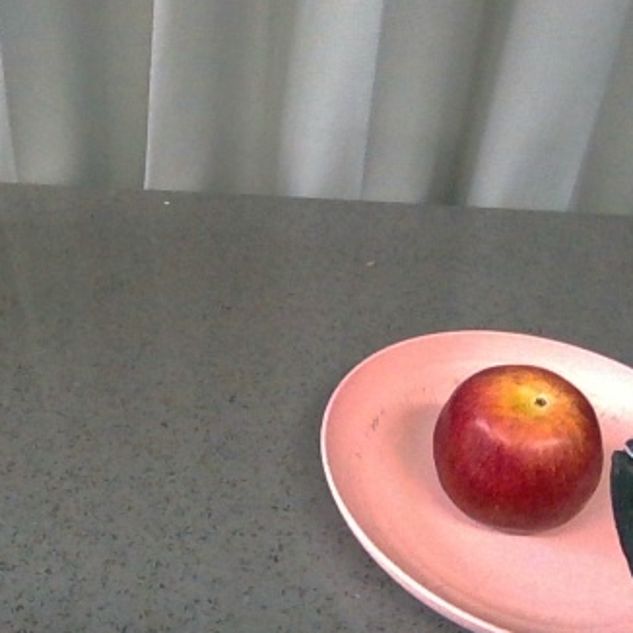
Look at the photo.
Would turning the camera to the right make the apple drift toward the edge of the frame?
No
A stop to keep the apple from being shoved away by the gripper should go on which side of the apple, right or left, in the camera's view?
Right
